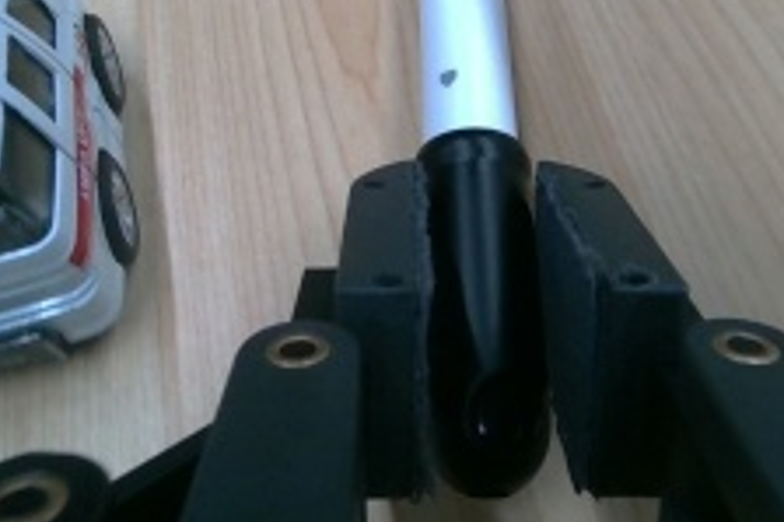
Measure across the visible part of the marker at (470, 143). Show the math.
Actual size: about 1.2 cm
Edges: (422, 147), (516, 140)
Apparent size = sqrt((516 - 422)^2 + (147 - 140)^2) = 94 px
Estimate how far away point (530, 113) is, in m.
0.13
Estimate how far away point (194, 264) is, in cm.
11.5
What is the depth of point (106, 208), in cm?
10.5
